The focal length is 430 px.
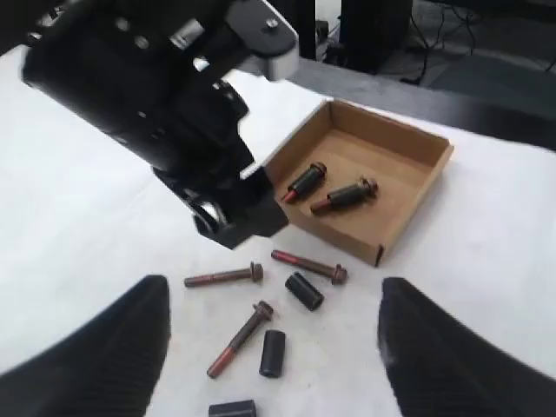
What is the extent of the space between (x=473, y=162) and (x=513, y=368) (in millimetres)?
435

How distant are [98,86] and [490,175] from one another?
402mm

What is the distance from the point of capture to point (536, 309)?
362mm

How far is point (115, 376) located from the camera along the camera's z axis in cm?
8.1

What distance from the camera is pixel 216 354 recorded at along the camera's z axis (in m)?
0.357

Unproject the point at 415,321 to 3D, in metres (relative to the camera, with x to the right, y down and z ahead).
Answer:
(0.030, 0.029, 0.095)

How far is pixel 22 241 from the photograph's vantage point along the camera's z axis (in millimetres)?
446

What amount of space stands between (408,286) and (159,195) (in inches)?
15.70

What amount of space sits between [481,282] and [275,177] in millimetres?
221

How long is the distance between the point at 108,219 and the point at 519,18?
195.7 centimetres

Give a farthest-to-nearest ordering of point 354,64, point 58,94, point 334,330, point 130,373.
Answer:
point 354,64, point 334,330, point 58,94, point 130,373

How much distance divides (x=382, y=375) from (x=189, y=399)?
0.152 metres

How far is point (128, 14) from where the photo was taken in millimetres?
209

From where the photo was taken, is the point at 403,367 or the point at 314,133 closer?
the point at 403,367

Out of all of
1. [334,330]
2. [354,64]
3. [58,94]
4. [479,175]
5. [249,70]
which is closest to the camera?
[58,94]

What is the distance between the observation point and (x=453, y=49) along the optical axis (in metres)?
1.747

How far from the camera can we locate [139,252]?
426 millimetres

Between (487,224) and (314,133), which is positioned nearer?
(487,224)

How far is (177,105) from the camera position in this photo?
8.95 inches

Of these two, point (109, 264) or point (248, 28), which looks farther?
point (109, 264)

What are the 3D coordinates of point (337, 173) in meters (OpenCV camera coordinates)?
(0.064, -0.018, 0.472)

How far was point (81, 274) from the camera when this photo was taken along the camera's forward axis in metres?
0.415

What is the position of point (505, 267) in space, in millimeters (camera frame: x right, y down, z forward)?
(204, 71, 389)
